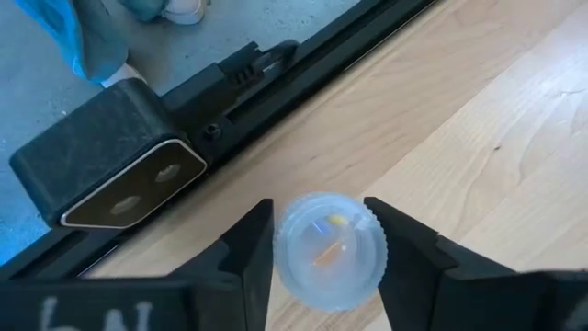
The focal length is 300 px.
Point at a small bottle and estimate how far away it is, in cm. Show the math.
Location: (329, 238)
Opposite edges: (330, 193), (330, 310)
Apparent size = 310 - 193 = 117 px
Real size ≈ 3.2 cm
Depth = focal length * real size / apparent size = 300 * 3.2 / 117 = 8.2 cm
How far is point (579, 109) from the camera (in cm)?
15.4
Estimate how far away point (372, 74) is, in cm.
15.5
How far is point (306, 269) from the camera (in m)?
0.080
